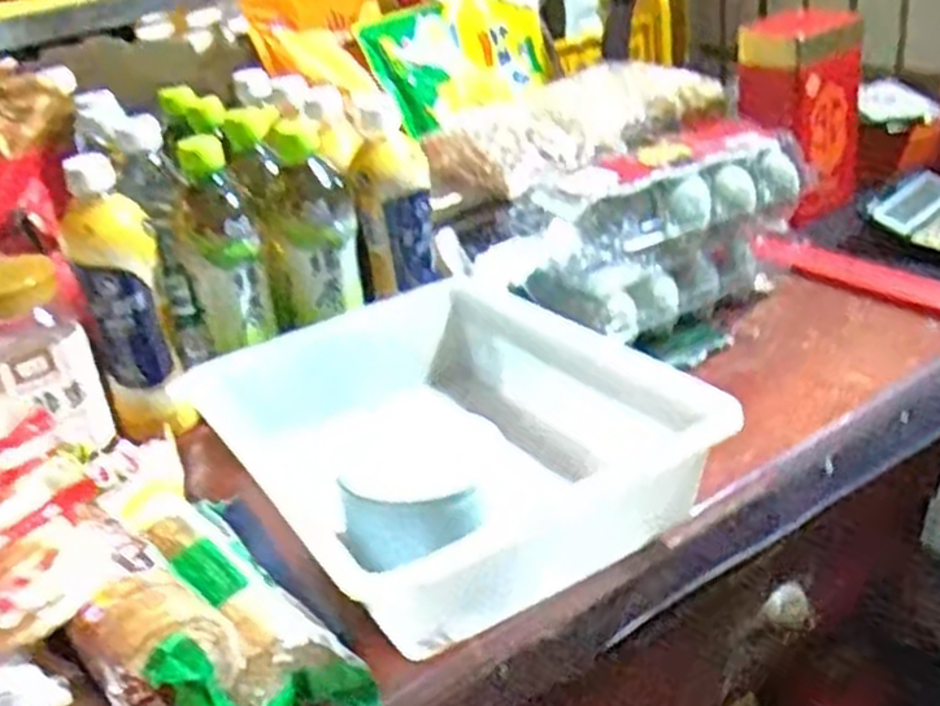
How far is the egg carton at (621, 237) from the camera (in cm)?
85.1
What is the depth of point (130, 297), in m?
0.72
